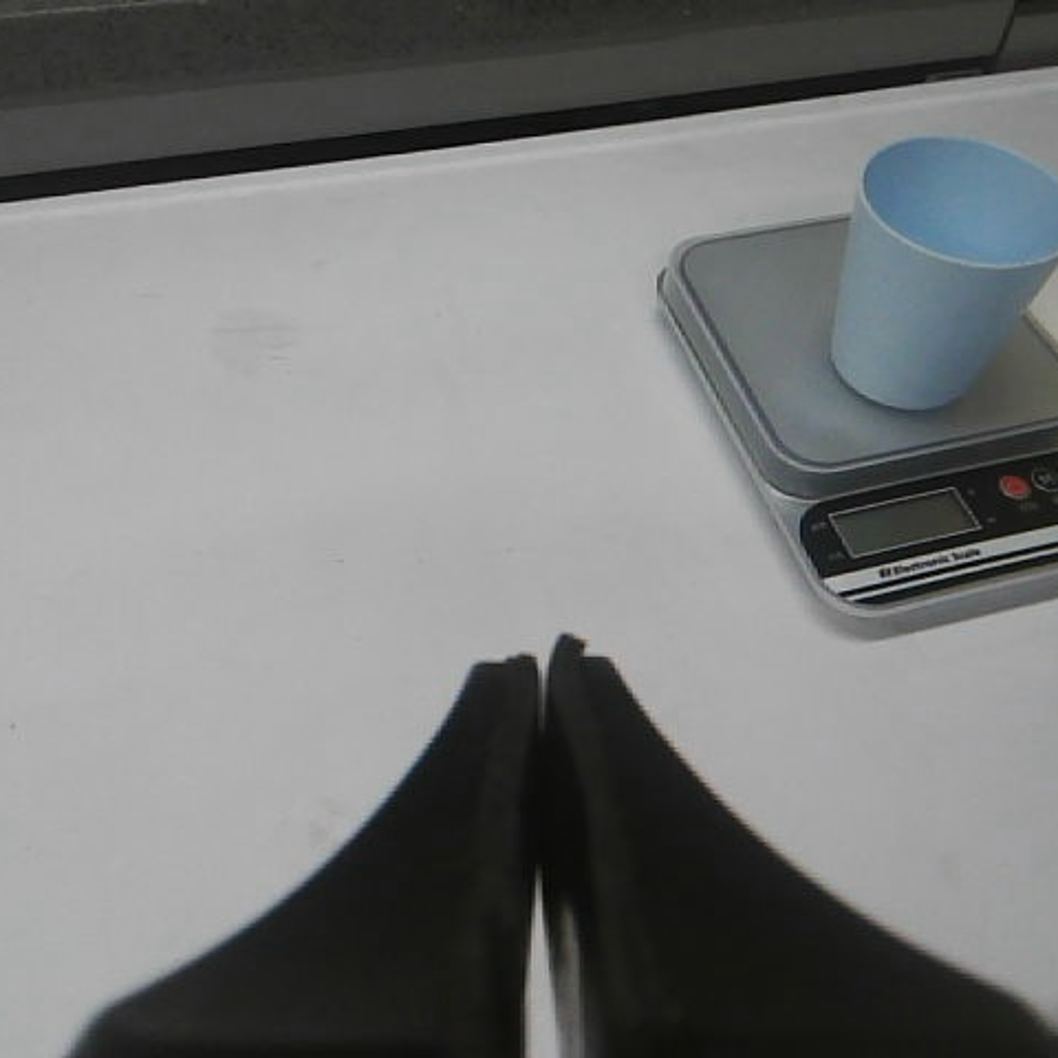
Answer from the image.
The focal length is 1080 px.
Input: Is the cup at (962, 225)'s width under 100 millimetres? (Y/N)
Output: Y
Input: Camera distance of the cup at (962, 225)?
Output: Around 421 millimetres.
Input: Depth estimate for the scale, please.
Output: The camera is 428 millimetres from the scale.
